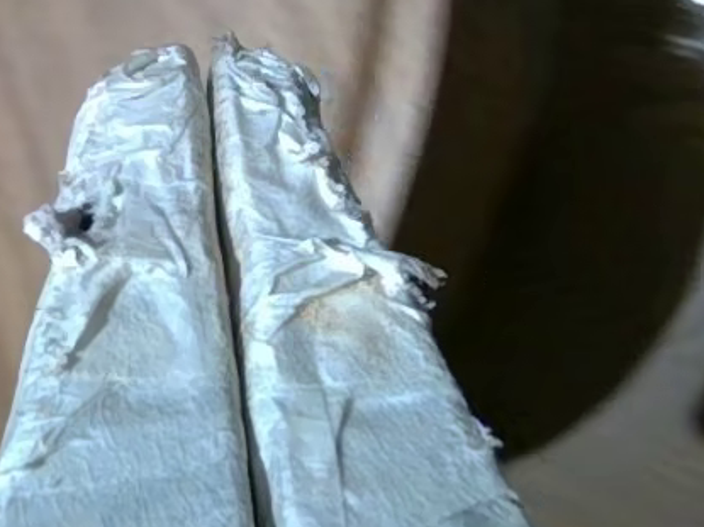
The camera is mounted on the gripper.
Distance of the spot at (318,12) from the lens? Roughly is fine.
~0.23 metres
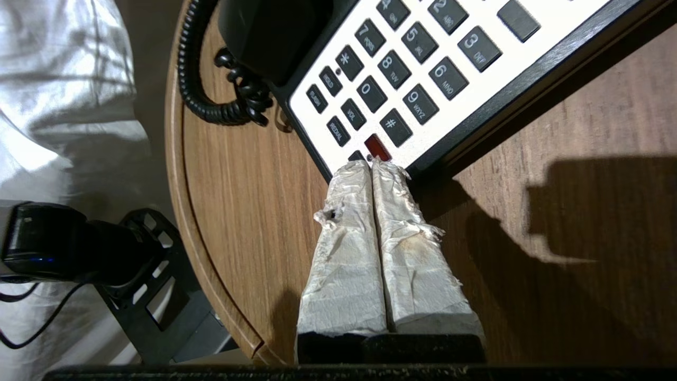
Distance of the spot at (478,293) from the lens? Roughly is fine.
~0.18 metres
